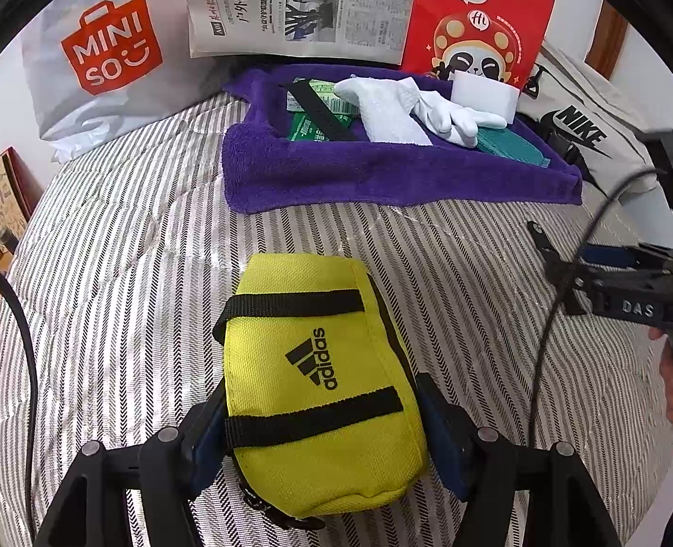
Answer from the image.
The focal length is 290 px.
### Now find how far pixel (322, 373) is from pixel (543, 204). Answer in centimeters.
28.2 centimeters

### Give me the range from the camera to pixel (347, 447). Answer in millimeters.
75 millimeters

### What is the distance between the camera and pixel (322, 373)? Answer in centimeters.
9.3 centimeters

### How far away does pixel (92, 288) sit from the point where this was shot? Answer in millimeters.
129 millimeters

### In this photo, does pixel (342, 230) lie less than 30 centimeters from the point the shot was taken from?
yes

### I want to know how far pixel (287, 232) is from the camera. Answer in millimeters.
166 millimeters

